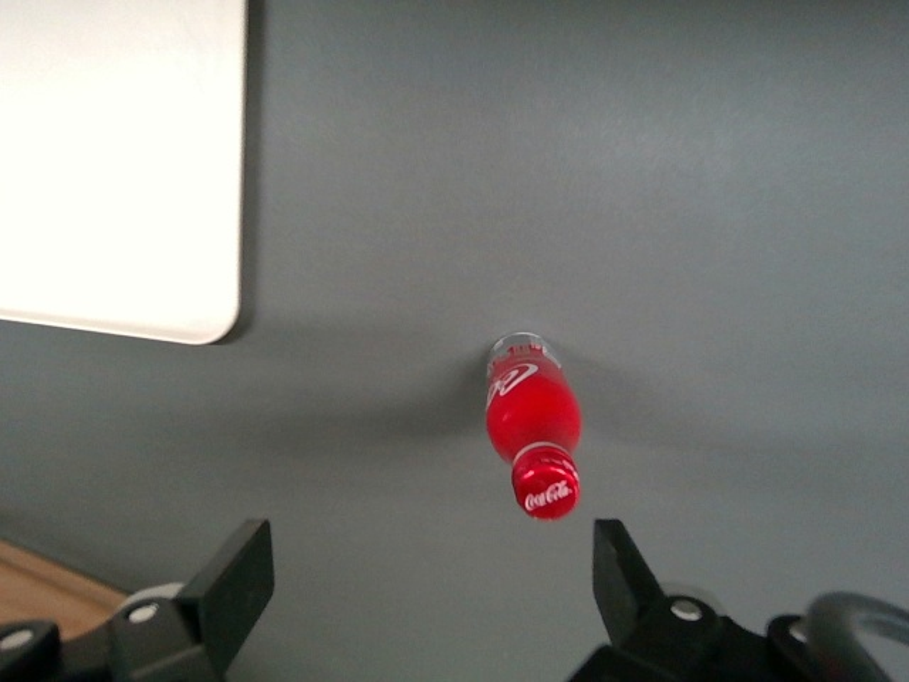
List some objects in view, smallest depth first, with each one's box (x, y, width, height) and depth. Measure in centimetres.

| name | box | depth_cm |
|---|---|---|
| red Coca-Cola bottle | [486, 332, 95, 188] | 25.6 |
| white tray | [0, 0, 247, 344] | 37.3 |

